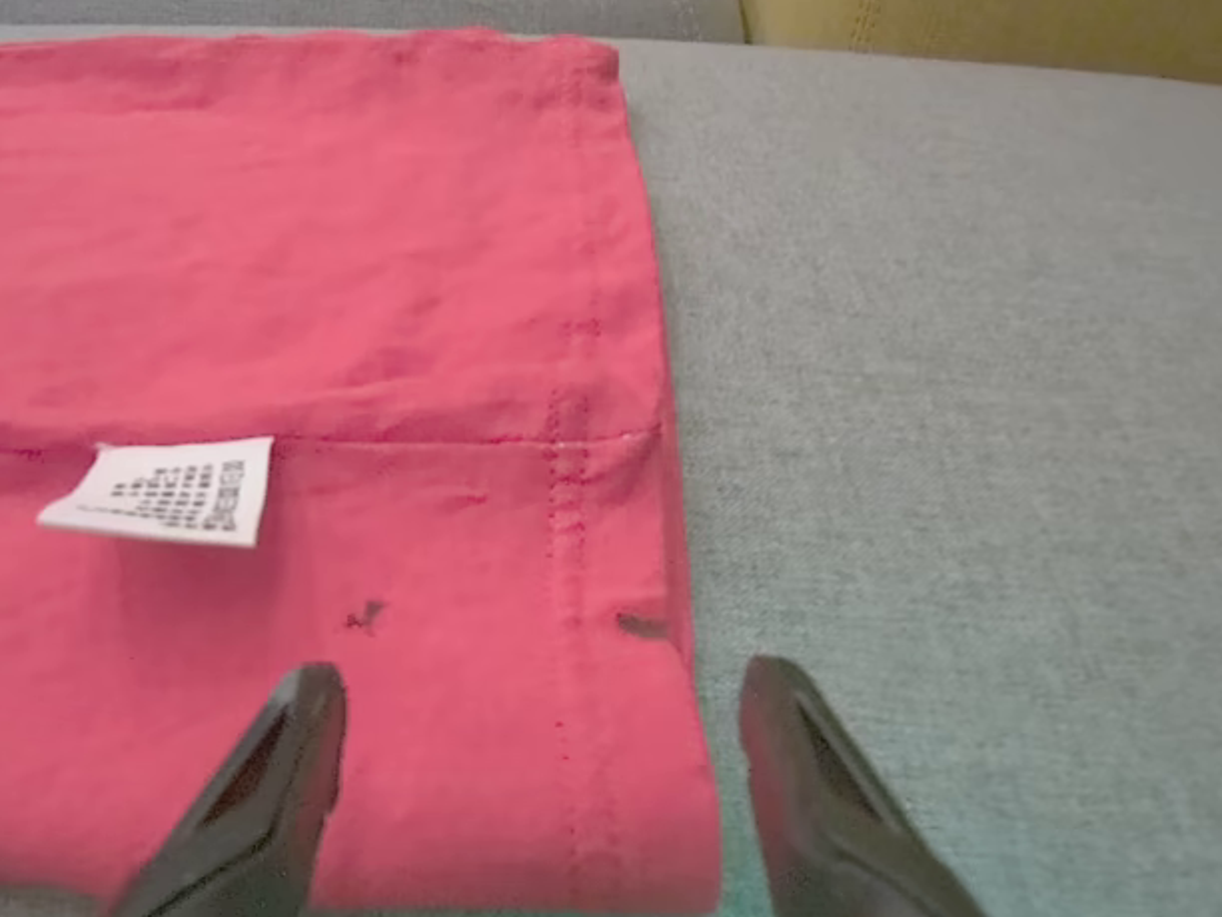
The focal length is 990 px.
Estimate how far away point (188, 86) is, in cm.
24.2
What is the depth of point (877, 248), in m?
0.222
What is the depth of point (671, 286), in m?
0.207
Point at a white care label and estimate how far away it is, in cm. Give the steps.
Pixel: (164, 492)
Endpoints: (72, 492), (266, 492)
Span in pixels = 266 − 72 = 194 px
Real span ≈ 2.8 cm
Distance = focal length × real span / span in pixels = 990 × 2.8 / 194 = 14.3 cm
